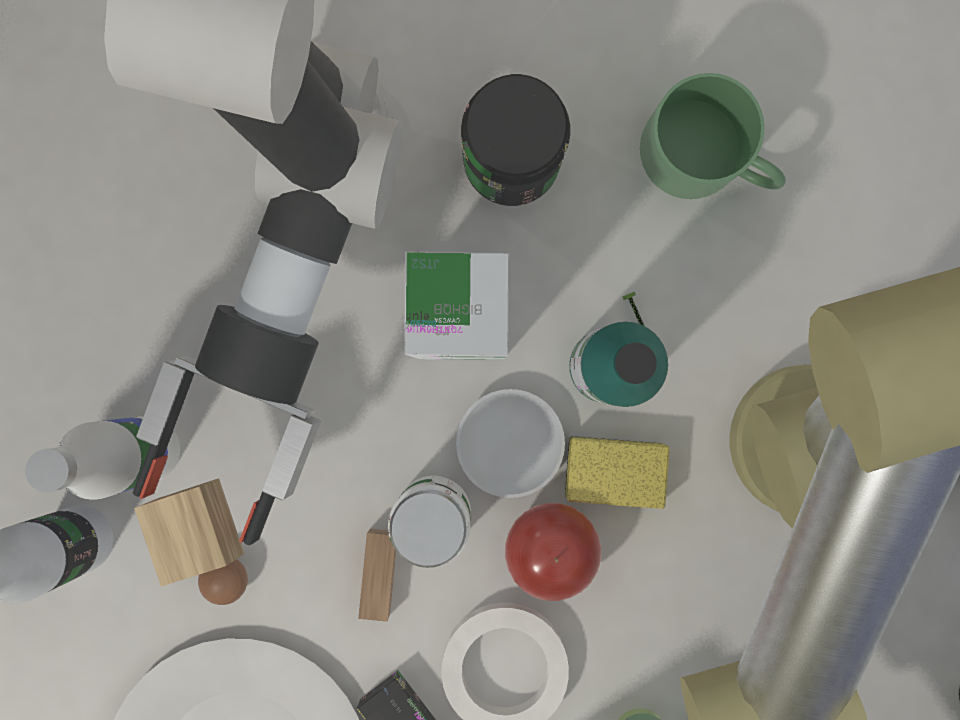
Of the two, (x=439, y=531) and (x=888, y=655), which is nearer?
(x=439, y=531)

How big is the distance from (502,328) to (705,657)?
1.308 feet

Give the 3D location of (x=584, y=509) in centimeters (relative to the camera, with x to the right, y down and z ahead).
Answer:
(9.4, 13.4, 100.1)

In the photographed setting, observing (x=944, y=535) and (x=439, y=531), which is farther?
(x=944, y=535)

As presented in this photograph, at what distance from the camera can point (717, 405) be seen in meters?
1.00

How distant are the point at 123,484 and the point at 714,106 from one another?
0.60 m

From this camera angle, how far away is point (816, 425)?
0.81 metres

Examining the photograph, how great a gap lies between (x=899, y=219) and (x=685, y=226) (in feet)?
0.63

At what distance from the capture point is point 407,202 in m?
1.00

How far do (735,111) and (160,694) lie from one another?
72.1 centimetres

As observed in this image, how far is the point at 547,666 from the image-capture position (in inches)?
38.97

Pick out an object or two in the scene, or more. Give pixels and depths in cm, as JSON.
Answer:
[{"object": "bottle", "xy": [619, 364], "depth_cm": 81.0}, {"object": "jar", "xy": [430, 521], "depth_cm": 88.5}]

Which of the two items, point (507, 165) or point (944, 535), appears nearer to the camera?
point (507, 165)

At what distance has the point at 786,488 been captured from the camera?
34.59 inches

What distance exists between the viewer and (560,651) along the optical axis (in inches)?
38.38

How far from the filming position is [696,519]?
1000 millimetres

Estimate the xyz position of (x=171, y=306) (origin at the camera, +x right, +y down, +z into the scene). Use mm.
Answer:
(-278, -48, 1004)

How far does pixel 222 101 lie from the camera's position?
1.973 feet
